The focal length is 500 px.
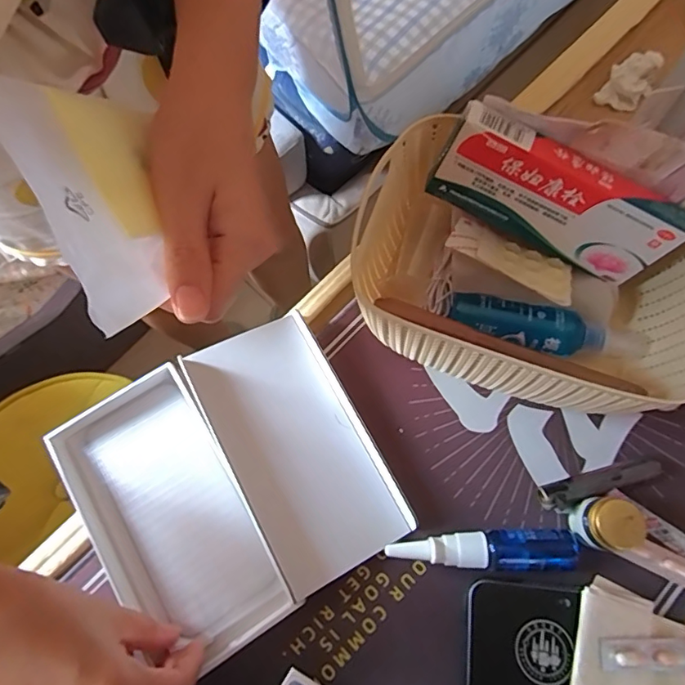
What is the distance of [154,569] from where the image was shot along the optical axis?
0.33m

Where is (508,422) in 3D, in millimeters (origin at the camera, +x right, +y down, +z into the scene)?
(117, 56, 353)

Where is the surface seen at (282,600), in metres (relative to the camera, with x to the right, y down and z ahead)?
(-0.038, 0.162, 0.316)

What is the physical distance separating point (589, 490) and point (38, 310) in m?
0.83

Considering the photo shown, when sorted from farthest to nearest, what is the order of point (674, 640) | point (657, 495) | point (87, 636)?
point (657, 495)
point (674, 640)
point (87, 636)

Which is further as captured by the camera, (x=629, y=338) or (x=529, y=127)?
(x=629, y=338)

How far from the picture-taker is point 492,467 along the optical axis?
34.7 cm

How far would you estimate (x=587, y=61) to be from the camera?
0.54 m

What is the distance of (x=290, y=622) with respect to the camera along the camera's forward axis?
32.1 centimetres

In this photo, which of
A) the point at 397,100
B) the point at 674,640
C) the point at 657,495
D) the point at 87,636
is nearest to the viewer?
the point at 87,636

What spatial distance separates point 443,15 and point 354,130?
0.25m

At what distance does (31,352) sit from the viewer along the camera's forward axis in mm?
872

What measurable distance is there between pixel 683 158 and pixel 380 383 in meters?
0.23

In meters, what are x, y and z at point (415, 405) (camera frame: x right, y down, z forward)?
(0.052, 0.045, 0.360)

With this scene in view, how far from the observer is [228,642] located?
1.026ft

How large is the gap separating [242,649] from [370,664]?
0.265 feet

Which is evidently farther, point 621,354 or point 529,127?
point 621,354

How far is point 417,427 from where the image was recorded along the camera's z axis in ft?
1.17

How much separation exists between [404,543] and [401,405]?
93mm

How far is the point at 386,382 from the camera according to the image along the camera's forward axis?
1.200 ft

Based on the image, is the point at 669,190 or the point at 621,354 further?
the point at 621,354

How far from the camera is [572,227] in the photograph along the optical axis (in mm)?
329

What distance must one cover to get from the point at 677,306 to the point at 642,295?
0.132ft
